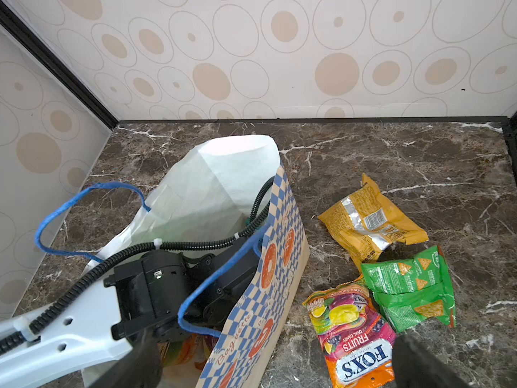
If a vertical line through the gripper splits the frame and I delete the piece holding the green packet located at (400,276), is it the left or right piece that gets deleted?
right
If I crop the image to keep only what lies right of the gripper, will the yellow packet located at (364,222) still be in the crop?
yes
